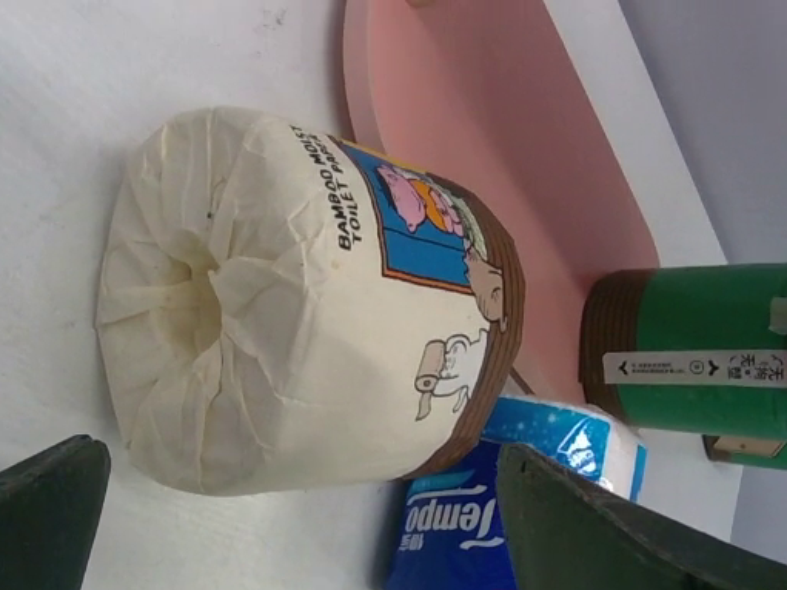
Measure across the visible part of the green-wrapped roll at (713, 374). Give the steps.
True size ≈ 9.9 cm
Edges: (713, 267), (713, 435)
Apparent size = 435 − 267 = 168 px
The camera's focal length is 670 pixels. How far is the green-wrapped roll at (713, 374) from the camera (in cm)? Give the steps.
Depth = focal length × true size / apparent size = 670 × 9.9 / 168 = 39.5 cm
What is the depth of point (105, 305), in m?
0.23
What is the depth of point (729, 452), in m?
0.70
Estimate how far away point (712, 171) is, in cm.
65.0
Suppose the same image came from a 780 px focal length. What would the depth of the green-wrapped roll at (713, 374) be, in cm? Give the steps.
Depth = focal length × true size / apparent size = 780 × 9.9 / 168 = 46.0 cm
